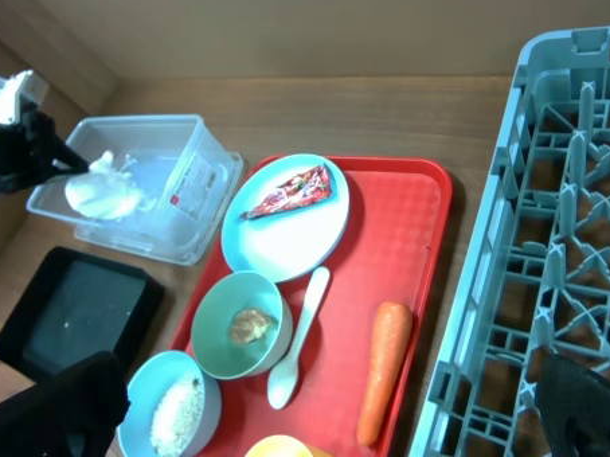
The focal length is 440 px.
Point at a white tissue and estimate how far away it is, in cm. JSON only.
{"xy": [102, 192], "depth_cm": 56.3}
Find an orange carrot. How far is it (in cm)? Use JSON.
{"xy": [393, 324], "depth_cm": 40.8}
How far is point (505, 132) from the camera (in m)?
0.377
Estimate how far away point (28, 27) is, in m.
0.831
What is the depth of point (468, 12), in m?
0.475
